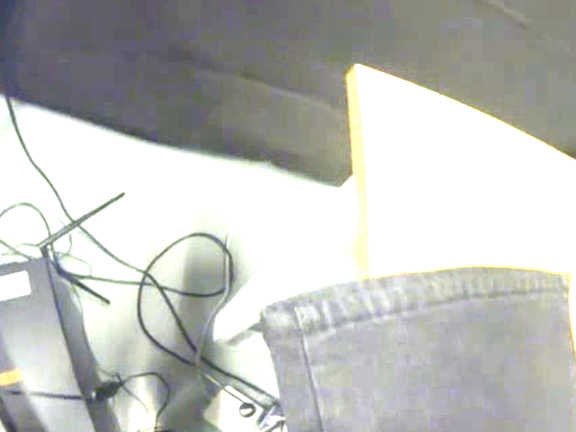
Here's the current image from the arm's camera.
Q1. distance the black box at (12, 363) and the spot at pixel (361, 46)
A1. 83.9cm.

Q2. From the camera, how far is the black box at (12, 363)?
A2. 50.8cm.

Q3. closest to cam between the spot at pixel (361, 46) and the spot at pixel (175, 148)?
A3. The spot at pixel (361, 46).

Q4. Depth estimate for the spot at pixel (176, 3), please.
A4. 70.4cm.

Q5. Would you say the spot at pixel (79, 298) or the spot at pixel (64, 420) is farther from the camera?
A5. The spot at pixel (79, 298).

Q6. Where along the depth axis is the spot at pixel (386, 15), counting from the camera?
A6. 65.2cm.

